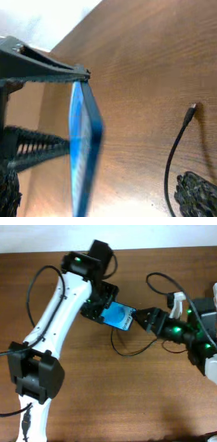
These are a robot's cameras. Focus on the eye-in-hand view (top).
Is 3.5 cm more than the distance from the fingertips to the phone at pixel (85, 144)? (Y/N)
Y.
